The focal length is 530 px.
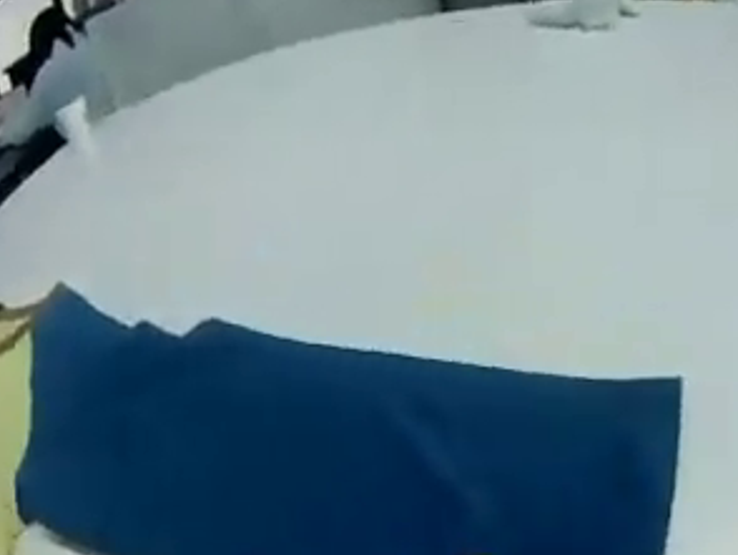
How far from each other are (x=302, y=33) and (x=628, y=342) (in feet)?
8.730

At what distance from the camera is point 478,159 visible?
345 millimetres

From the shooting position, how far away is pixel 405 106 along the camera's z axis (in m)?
0.471

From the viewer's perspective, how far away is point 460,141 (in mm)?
378

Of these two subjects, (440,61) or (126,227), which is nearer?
(126,227)

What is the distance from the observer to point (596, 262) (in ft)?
0.757

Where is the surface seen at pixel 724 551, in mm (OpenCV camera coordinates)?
(97, 80, 113)

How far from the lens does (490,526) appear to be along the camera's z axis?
147mm

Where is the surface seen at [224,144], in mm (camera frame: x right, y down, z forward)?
(-161, -139, 544)

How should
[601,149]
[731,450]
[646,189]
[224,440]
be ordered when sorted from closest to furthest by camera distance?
[731,450], [224,440], [646,189], [601,149]

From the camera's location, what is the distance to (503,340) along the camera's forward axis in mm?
209

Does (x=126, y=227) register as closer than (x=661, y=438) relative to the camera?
No

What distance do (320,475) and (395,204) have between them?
185mm

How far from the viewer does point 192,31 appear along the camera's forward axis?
1.218m

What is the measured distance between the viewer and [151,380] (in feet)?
0.856

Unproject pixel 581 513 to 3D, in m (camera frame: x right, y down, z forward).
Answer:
(0.060, 0.072, 0.139)

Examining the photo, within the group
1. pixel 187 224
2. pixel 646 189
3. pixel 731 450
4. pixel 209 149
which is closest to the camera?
pixel 731 450

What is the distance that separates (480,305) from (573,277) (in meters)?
0.044

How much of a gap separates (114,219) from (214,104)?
312 millimetres

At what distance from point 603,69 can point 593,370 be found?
388 mm

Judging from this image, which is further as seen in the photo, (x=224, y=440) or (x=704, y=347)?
(x=224, y=440)

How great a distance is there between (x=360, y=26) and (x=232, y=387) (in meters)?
2.541

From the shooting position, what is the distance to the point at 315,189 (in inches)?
14.80
